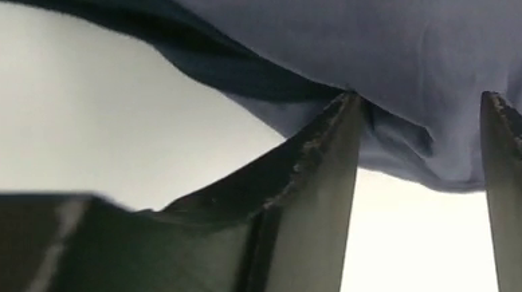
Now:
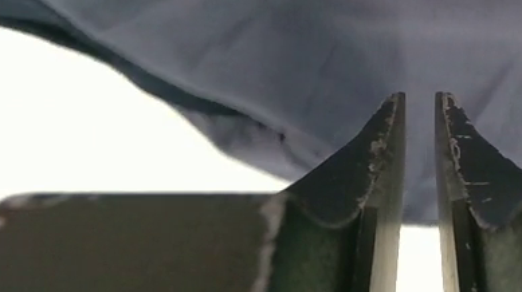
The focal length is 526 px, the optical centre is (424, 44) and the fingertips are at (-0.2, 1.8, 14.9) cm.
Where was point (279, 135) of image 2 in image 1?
[369, 121]
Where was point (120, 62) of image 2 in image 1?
[202, 45]
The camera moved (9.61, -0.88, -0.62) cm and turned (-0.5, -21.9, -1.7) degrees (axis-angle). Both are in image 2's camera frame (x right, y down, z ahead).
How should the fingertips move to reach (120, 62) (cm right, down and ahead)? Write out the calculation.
Match in image 1: (202, 45)
Lens distortion: small
With the camera's turn undone = (202, 45) rotated by (0.5, 21.9, 1.7) degrees = (415, 37)
Disparity in x = 415 − 120 = 295 px
Pixels from centre = 415 − 424 = -9 px
Depth = (focal length × move right − pixels from centre × move ahead) / disparity = (526 × 9.61 − (-9) × (-0.62)) / 295 = (5054.86 − 5.58) / 295 = 5049.28 / 295 = 17.1 cm
Right of the camera = (x − centre x) × depth / focal length = (120 − 424) × 17.1 / 526 = -9.9 cm
Down from the camera = (y − centre y) × depth / focal length = (62 − 44) × 17.1 / 526 = 0.6 cm
From the fingertips = (right, down, depth) − fingertips = (-9.9, 0.6, 17.1) − (-0.2, 1.8, 14.9) = (-9.7, -1.2, 2.2) cm
Between the fingers? no
